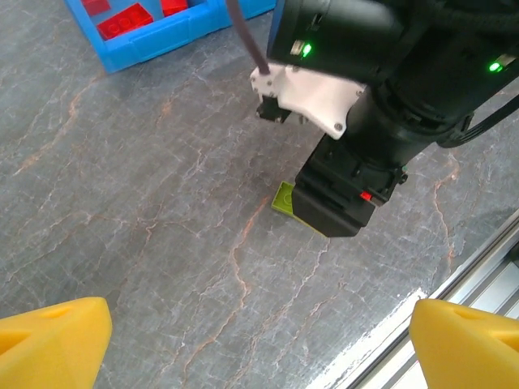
To be level with the red lego at pixel (134, 16), the gripper must still advance 15.7 inches.
From the hand's current position, the red lego at pixel (134, 16) is to the left.
In the gripper frame, the vertical correction needed to align with the red lego at pixel (134, 16) is 4.0 inches up.
